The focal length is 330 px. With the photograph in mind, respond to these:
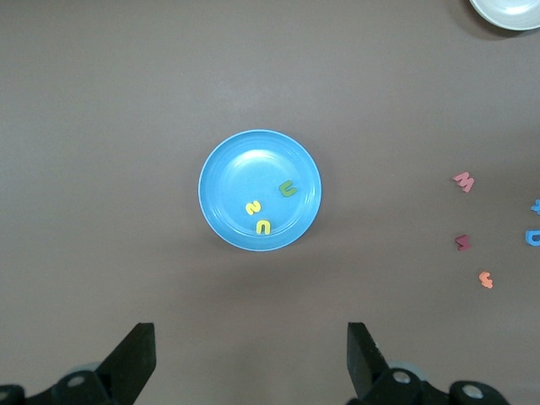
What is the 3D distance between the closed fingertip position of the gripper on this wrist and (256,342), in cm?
46.8

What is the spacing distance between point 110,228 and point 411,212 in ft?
1.70

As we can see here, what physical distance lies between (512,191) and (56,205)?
2.575 ft

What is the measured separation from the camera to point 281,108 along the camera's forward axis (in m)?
0.53

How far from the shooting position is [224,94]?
20.75 inches

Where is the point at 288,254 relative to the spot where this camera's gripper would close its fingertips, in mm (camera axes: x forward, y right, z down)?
(407, 39, 22)

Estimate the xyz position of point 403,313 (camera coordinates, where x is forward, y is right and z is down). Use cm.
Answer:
(59.7, 24.0, 19.7)

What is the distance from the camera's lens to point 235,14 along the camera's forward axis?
510 millimetres

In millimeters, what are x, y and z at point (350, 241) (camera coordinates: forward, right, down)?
(572, 136, 62)

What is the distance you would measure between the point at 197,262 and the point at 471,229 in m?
0.49

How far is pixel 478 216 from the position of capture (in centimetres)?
57.5

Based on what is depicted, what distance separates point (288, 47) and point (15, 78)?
43.4 centimetres

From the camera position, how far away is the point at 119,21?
504 millimetres

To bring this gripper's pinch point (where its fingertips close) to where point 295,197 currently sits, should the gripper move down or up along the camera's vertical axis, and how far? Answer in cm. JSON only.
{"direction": "up", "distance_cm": 7.6}

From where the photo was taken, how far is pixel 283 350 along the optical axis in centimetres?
59.8

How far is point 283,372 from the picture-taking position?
604 mm

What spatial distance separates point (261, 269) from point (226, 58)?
1.163 feet

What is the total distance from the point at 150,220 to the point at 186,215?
61 mm

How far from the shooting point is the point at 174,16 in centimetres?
50.6

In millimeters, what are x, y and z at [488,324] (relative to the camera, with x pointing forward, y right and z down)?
(607, 406, 222)

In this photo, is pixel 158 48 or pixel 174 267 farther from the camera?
pixel 174 267

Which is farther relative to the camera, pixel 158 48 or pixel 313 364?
pixel 313 364

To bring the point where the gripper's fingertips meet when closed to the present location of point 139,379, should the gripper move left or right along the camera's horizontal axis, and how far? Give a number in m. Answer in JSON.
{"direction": "left", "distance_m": 0.045}

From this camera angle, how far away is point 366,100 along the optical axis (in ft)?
1.76

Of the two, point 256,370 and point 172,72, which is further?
point 256,370
